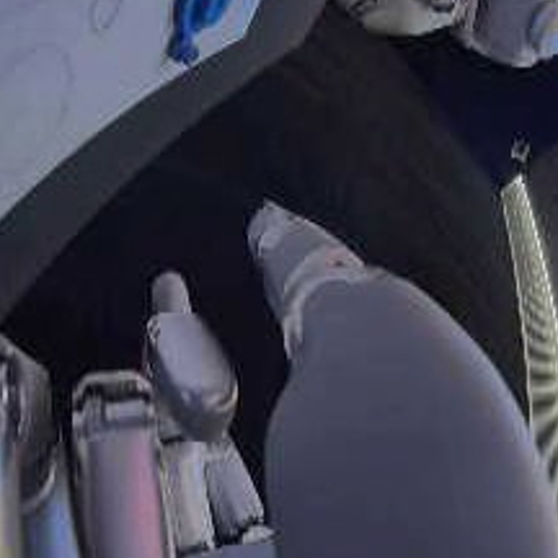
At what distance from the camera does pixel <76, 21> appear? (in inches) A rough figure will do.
6 inches
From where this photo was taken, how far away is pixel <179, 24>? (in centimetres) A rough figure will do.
24 centimetres
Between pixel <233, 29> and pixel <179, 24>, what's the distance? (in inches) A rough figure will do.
6 inches
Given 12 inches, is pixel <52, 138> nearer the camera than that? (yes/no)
Yes
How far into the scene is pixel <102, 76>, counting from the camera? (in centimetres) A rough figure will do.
20 centimetres
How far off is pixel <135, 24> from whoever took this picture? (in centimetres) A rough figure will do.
20 centimetres
